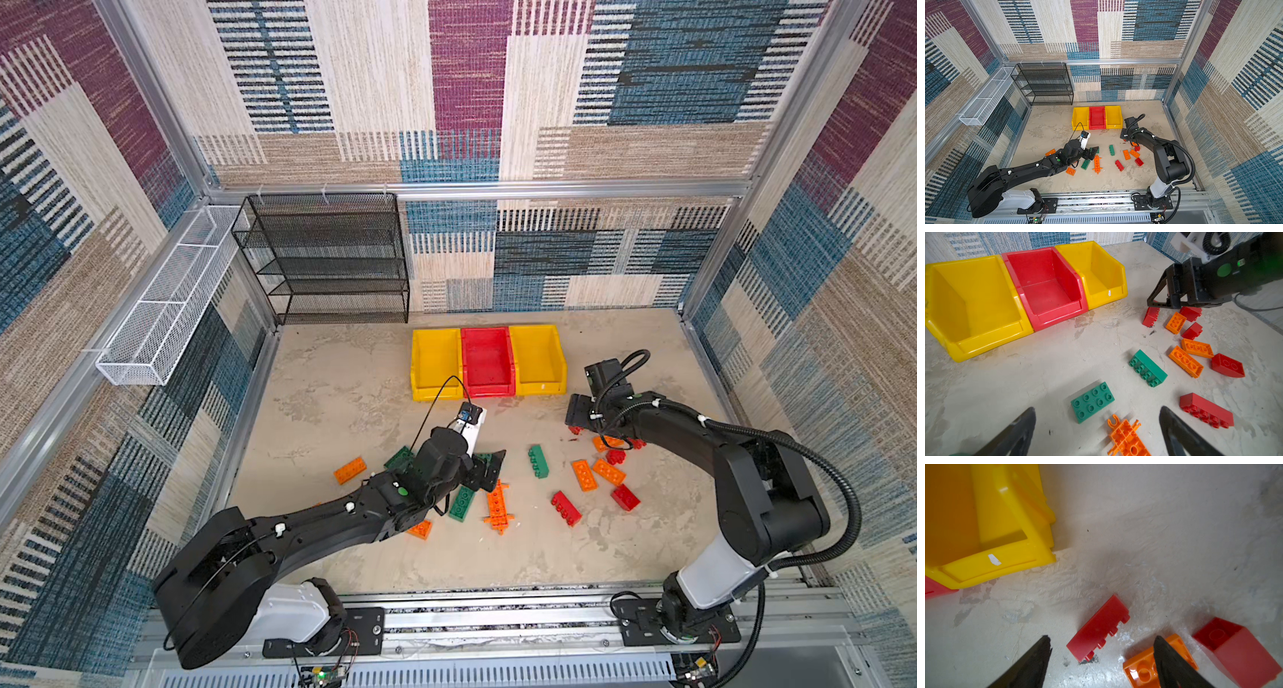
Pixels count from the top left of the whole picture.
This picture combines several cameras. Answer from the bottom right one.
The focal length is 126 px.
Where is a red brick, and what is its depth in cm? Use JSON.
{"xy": [1097, 630], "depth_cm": 11.7}
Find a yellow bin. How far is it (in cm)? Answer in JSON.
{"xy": [1002, 568], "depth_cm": 12.7}
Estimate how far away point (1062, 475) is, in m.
0.162
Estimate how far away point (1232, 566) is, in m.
0.131
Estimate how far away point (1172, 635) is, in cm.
12.7
